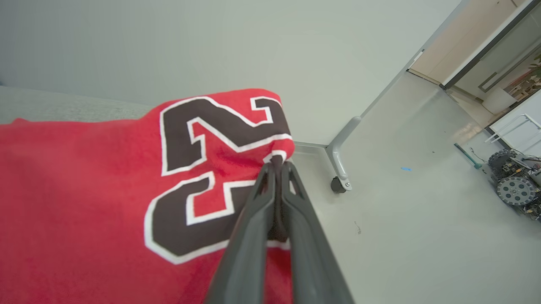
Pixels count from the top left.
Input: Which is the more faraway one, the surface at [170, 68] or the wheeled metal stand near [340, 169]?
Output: The wheeled metal stand near [340, 169]
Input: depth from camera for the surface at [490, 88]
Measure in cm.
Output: 303.4 centimeters
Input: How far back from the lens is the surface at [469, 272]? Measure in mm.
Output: 858 millimeters
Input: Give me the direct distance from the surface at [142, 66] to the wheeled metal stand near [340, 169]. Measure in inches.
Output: 27.0 inches
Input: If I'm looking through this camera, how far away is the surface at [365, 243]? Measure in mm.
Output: 714 millimeters
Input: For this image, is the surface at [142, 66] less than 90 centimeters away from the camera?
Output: Yes
